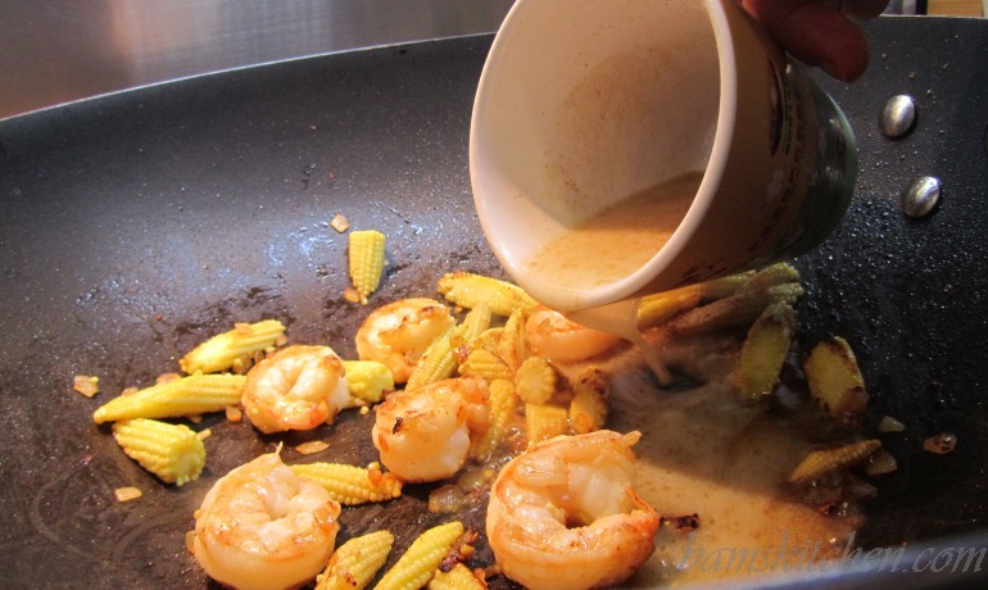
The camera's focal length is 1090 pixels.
Question: How wide must the gripper open to fit around the cooked shrimp near (430,427)?
(A) 29 mm
(B) 16 mm
Answer: A

Question: The length of the baby corn near (176,398) is what?
(A) 83 mm
(B) 135 mm
(C) 51 mm
Answer: C

Question: How far does the camera sit from the baby corn near (176,398)?
(A) 223 mm
(B) 362 mm
(C) 588 mm
(D) 956 mm
Answer: B

